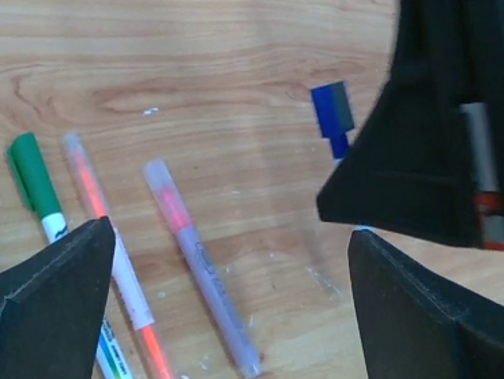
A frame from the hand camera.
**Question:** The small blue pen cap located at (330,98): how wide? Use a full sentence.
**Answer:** The small blue pen cap located at (330,98) has a width of 1.4 centimetres.

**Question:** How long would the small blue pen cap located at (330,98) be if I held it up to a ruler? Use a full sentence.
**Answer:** The estimate for the length of the small blue pen cap located at (330,98) is 3.2 centimetres.

